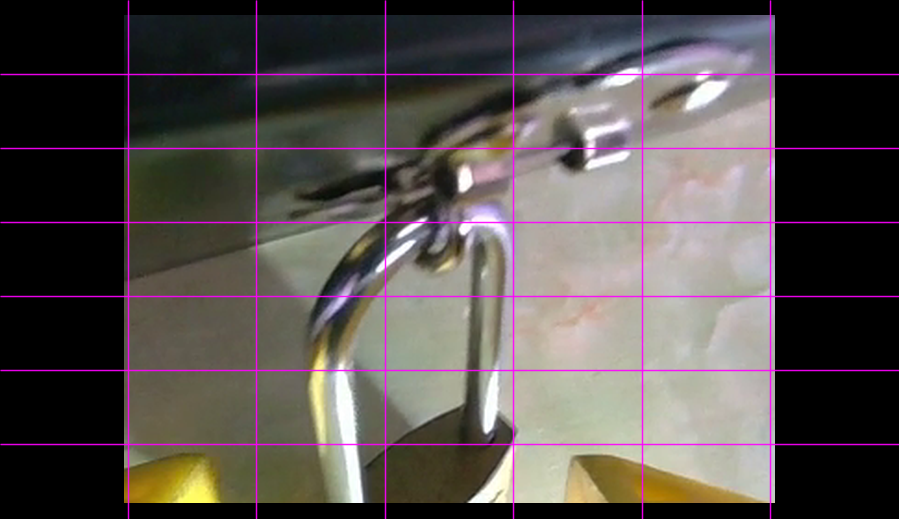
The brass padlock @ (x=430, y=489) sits 0.8 centimeters from the gripper's fingertips.
